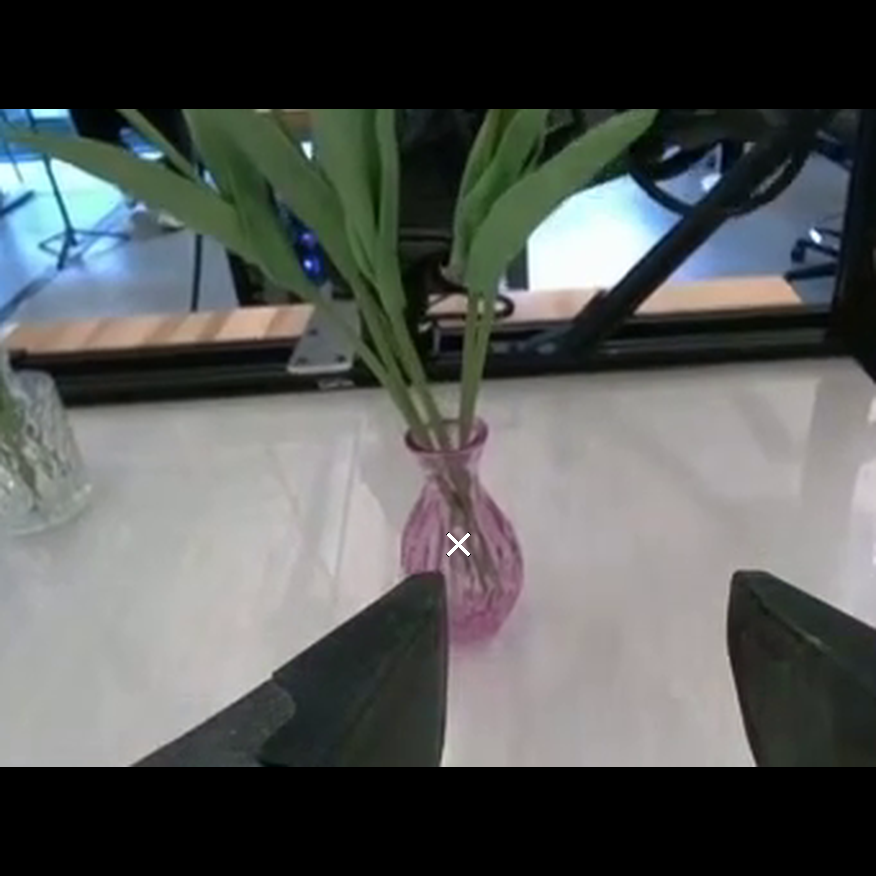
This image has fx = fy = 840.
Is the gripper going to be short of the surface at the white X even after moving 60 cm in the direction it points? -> No.
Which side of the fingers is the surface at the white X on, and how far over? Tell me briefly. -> Looks like 3.6 cm to the left.
